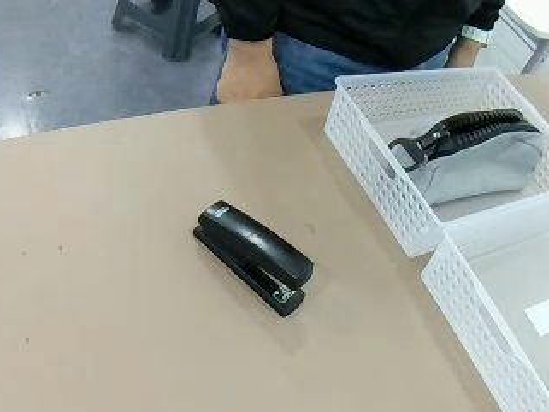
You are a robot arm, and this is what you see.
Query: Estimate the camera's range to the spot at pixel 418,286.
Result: 24.6 inches
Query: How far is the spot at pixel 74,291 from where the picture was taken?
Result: 19.9 inches
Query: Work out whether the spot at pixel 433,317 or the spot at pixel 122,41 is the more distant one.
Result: the spot at pixel 122,41
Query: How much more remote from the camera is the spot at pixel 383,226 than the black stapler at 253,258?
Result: 4.8 inches
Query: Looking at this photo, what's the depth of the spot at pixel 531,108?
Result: 30.1 inches
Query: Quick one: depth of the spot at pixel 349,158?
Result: 27.4 inches
